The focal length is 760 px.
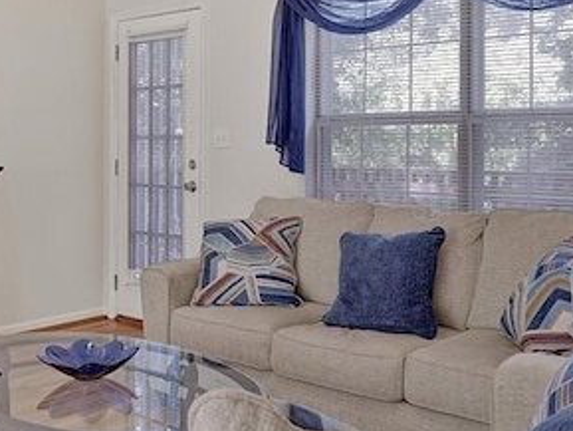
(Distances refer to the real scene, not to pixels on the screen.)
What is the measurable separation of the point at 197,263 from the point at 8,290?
6.15ft

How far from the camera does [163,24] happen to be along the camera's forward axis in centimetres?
498

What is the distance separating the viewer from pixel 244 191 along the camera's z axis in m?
4.59

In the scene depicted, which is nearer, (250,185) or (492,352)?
(492,352)

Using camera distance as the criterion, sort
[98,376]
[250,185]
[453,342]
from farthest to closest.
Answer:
1. [250,185]
2. [453,342]
3. [98,376]

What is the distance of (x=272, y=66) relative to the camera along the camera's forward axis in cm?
430

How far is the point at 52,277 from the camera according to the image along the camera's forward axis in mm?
5208

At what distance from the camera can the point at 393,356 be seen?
2.76 metres

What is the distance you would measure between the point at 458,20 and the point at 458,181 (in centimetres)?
80

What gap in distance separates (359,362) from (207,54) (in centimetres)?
257

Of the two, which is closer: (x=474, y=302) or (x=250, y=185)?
(x=474, y=302)

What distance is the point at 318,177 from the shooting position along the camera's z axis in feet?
14.1

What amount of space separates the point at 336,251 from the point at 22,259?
2.44m

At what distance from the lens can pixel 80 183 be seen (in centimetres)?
532

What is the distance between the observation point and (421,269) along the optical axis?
10.2 ft

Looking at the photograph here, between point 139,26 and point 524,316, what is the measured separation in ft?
11.4

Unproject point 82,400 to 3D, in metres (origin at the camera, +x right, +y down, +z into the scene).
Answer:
(-0.57, 0.51, 2.20)

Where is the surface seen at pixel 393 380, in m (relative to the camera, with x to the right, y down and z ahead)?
(0.38, 0.58, 2.74)

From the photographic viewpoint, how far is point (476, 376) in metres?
2.53

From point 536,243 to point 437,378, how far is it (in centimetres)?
74

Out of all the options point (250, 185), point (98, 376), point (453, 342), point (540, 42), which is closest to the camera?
point (98, 376)

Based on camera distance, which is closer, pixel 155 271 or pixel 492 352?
pixel 492 352

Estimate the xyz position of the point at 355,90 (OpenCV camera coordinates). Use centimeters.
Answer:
(38, -68, 411)
